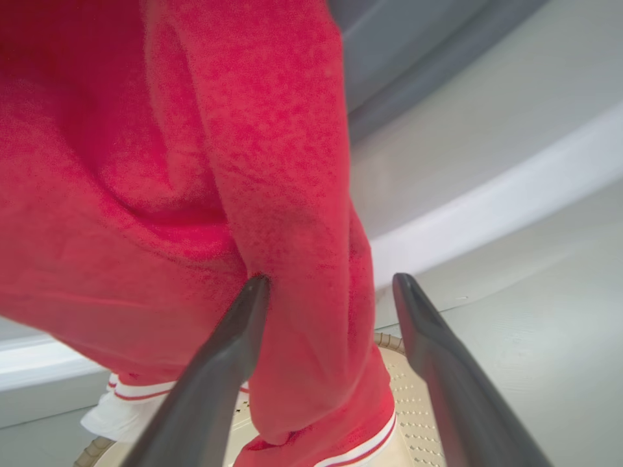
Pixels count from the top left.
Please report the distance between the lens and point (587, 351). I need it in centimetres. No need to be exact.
37 centimetres.
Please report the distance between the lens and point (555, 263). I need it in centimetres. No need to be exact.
43 centimetres.
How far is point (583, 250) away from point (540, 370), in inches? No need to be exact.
8 inches.
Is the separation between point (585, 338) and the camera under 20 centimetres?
Nope.
